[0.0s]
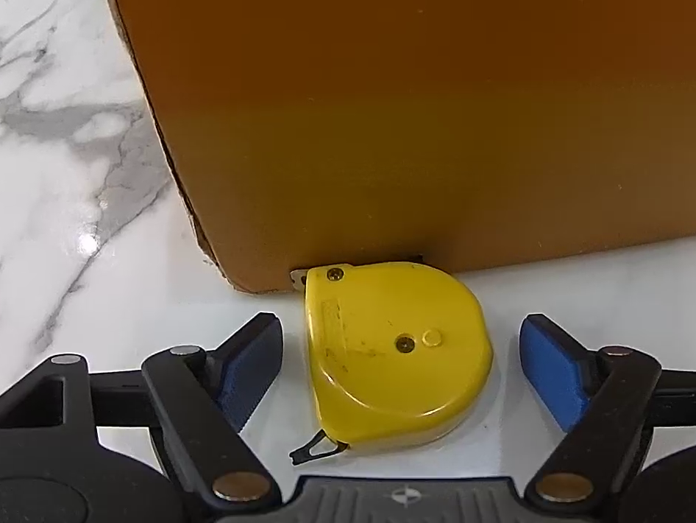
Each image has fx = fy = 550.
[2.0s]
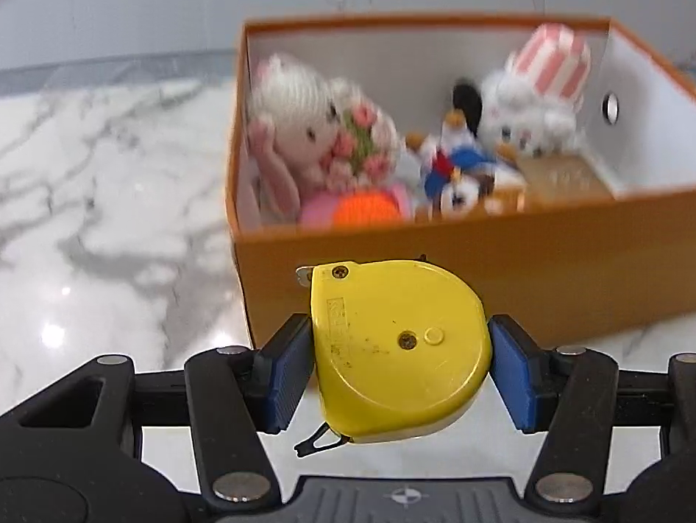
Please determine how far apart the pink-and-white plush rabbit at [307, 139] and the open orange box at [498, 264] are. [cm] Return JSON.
{"answer_cm": 13.8}
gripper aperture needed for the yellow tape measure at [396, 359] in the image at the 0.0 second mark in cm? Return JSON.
{"answer_cm": 4.3}
